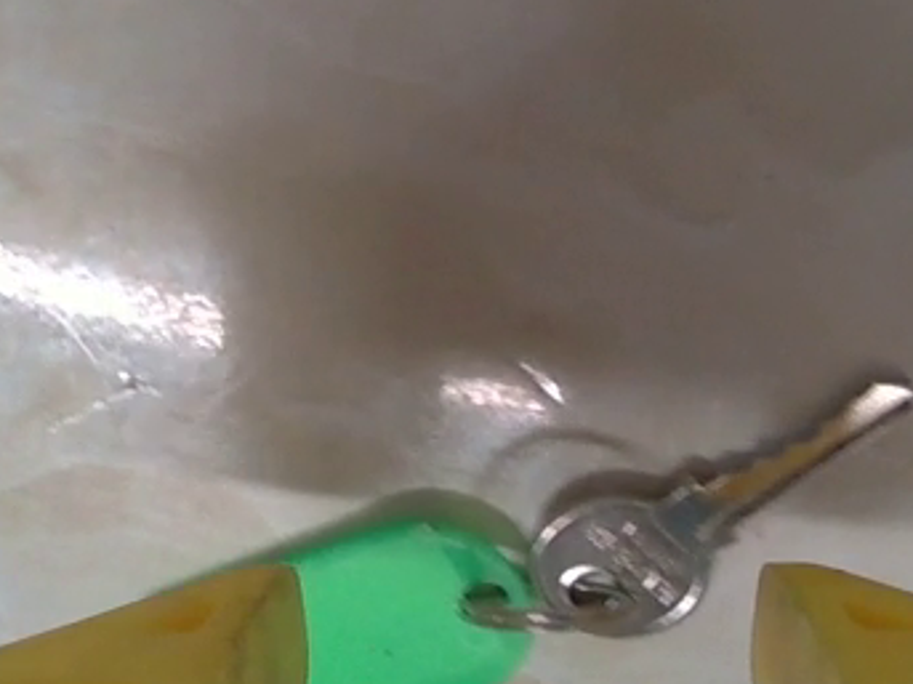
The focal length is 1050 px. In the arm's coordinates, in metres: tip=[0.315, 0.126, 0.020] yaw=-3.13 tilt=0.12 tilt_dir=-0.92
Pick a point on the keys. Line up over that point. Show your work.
Keys: at (610, 560)
Where the gripper would land: (539, 527)
Error right in the picture ≈ 0.008 m
Error up in the picture ≈ -0.004 m
Picture right, in the arm's axes = (cos(yaw), sin(yaw)) = (cos(-3.13), sin(-3.13)) = (-1.000, -0.012)
Picture up, in the arm's axes = (-sin(yaw), cos(yaw)) = (0.012, -1.000)
Move = error right × picture right + error up × picture up = 0.008 × (-1.000, -0.012) + (-0.004) × (0.012, -1.000) = (-0.008, 0.004) m
Goal = tip + move = (0.315, 0.126) + (-0.008, 0.004) = (0.307, 0.130) m
Distance to move = √((-0.008)² + 0.004²) = 0.009 m
Lined up before moving (within 0.02 m)? 0.009 < 0.02, so yes
